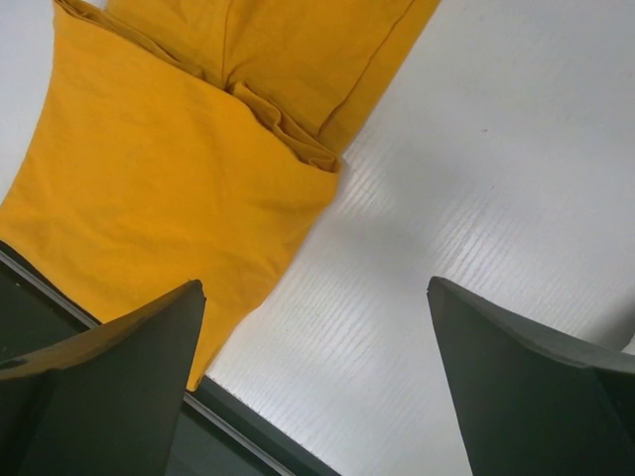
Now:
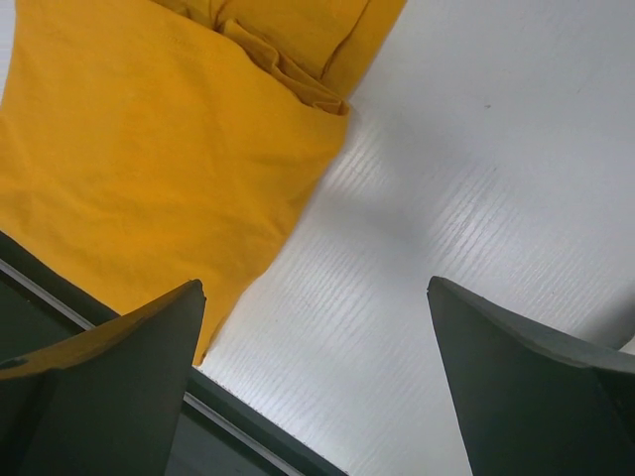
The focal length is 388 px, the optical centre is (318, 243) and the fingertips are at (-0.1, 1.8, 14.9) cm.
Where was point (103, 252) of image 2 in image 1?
[112, 279]
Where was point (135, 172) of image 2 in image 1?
[146, 208]
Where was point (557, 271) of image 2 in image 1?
[554, 282]
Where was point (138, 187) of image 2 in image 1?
[149, 221]
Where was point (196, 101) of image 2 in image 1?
[206, 150]
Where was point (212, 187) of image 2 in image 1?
[217, 223]
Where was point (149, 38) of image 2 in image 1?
[167, 94]
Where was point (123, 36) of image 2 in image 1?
[144, 90]
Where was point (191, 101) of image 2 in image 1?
[202, 150]
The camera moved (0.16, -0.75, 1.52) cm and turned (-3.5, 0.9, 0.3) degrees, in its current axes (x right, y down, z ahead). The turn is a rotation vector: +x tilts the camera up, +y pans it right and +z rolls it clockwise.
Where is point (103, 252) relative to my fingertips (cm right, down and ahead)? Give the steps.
Same point in image 1: (112, 279)
Lens distortion: small
Without the rotation = (112, 279) rotated by (3.5, -0.9, -0.3) degrees = (105, 257)
Disparity in y = 257 − 252 = 5 px, too small to triangulate
Depth by eye ≈ 27.0 cm
Right of the camera = (x − centre x) × depth / focal length = (103 − 318) × 27.0 / 388 = -15.0 cm
Down from the camera = (y − centre y) × depth / focal length = (252 − 243) × 27.0 / 388 = 0.6 cm
Offset = (right, down, depth) − fingertips = (-15.0, 0.6, 27.0) − (-0.1, 1.8, 14.9) = (-14.9, -1.2, 12.1) cm
Between the fingers? no
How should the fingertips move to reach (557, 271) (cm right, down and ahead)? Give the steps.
Same point in image 1: (554, 282)
Lens distortion: small
Without the rotation = (554, 282) rotated by (3.5, -0.9, -0.3) degrees = (545, 257)
Disparity in y = 257 − 271 = -14 px
Pixels from centre = 257 − 243 = 14 px
Depth = (focal length × move down − pixels from centre × move ahead) / disparity = (388 × (-0.75) − 14 × 1.52) / (-14) = (-291 − 21.28) / (-14) = -312.28 / (-14) = 22.3 cm
Right of the camera ≈ 13.9 cm
Down from the camera ≈ 1.6 cm
Offset = (right, down, depth) − fingertips = (13.9, 1.6, 22.3) − (-0.1, 1.8, 14.9) = (14.0, -0.2, 7.4) cm
Between the fingers? no
